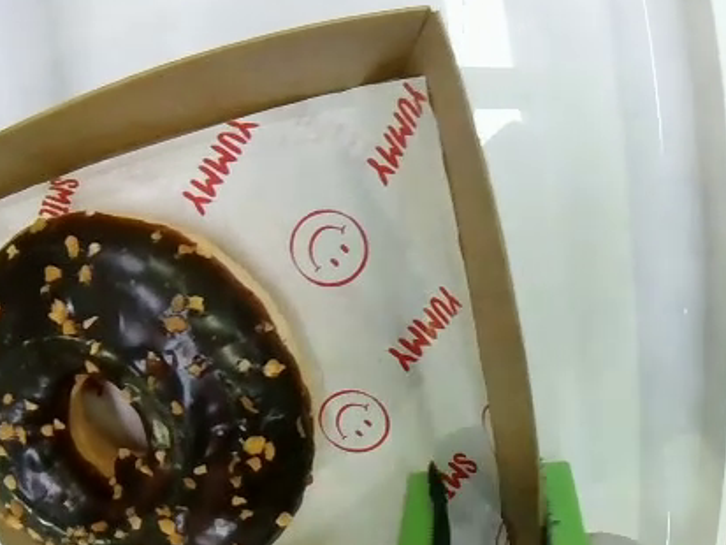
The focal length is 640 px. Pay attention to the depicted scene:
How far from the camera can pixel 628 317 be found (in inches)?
5.48

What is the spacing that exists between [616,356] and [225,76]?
10.7cm

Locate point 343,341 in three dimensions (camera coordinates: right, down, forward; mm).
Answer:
(-5, 16, 147)

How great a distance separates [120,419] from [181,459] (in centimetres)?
3.0

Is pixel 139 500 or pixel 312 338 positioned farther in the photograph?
pixel 312 338

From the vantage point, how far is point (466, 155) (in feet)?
0.38

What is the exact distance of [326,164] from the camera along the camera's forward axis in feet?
0.45

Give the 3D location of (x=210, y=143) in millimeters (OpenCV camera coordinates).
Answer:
(-34, -28, 136)

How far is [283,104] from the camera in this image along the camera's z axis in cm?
13.3

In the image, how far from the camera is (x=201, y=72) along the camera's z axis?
0.366ft

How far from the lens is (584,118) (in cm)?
12.8

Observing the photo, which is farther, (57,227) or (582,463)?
(582,463)

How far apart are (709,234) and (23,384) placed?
0.15 meters

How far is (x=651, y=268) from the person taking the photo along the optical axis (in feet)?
0.44

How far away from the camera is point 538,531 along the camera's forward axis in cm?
12.5

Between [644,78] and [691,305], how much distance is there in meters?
0.05

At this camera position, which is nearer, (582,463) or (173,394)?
(173,394)

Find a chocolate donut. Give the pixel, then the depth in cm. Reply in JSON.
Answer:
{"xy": [125, 392], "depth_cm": 12.6}

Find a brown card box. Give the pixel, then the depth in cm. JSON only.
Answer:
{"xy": [475, 289], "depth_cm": 13.5}
